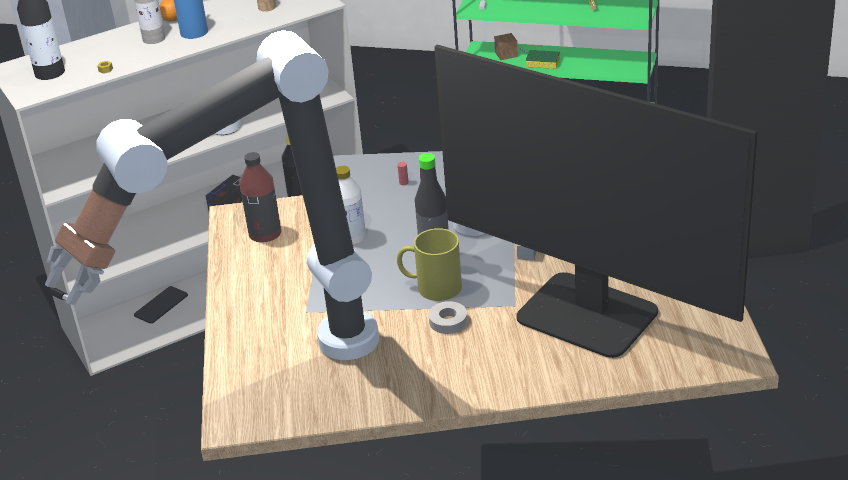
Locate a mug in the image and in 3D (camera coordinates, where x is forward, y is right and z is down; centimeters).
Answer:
(435, 264), at (257.7, 2.1, 4.5)

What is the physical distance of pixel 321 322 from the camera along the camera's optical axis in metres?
2.545

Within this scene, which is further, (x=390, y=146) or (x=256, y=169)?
(x=390, y=146)

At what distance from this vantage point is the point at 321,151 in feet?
7.447

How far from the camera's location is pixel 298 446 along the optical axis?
7.776 ft

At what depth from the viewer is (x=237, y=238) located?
284.1cm

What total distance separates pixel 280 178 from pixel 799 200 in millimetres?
1502

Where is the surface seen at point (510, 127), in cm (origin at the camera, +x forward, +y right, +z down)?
(242.3, 14.9, -19.4)

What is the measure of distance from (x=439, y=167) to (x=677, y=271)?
2.539 feet

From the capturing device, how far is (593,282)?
99.00 inches

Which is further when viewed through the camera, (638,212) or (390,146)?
(390,146)

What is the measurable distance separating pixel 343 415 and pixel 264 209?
0.558 m

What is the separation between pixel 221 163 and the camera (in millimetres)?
4101

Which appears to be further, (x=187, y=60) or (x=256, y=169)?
(x=187, y=60)

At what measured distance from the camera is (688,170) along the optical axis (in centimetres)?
224.0

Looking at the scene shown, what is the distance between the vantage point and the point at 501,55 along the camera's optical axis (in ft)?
14.502

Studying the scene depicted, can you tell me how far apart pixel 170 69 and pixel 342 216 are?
1.660 metres

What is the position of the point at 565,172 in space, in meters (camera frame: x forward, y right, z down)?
(2.401, 0.242, -0.115)
